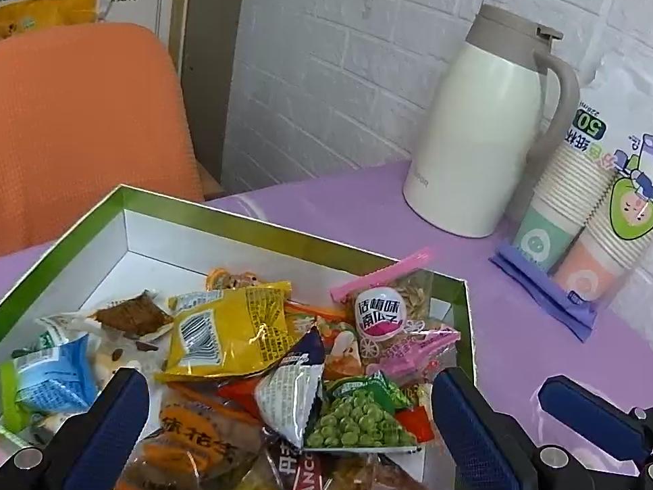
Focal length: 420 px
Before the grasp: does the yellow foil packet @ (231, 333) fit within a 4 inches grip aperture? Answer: yes
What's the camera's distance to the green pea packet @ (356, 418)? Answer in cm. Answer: 19.3 centimeters
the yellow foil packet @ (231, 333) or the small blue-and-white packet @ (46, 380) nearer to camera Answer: the small blue-and-white packet
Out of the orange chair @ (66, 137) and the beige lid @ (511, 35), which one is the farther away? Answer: the orange chair
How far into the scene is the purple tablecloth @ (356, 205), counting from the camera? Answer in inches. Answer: 18.3 inches
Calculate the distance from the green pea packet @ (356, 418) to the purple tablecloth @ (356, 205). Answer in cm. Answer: 30.9 centimeters
